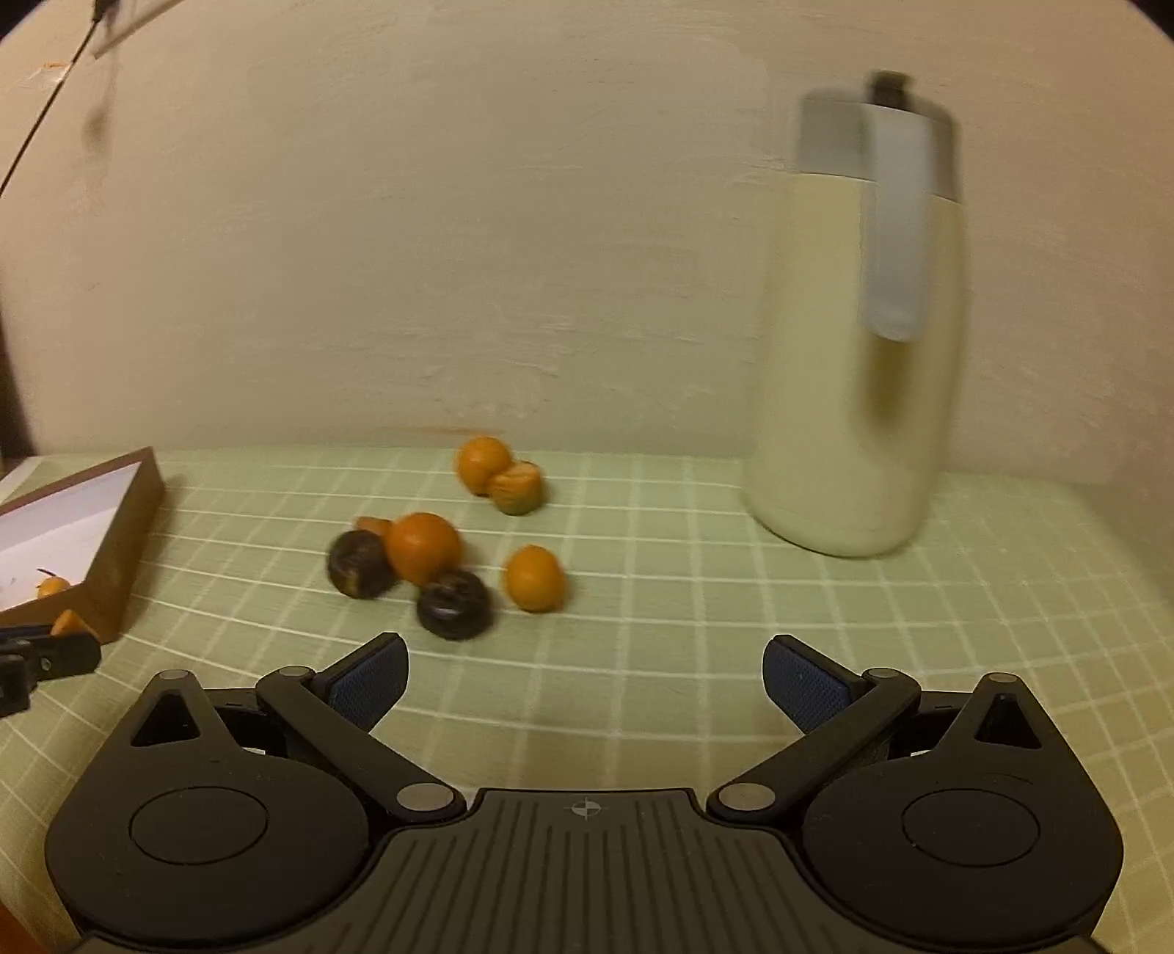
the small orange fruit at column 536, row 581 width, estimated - 3.0 centimetres
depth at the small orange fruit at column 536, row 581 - 26.4 centimetres
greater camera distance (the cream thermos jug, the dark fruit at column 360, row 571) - The dark fruit
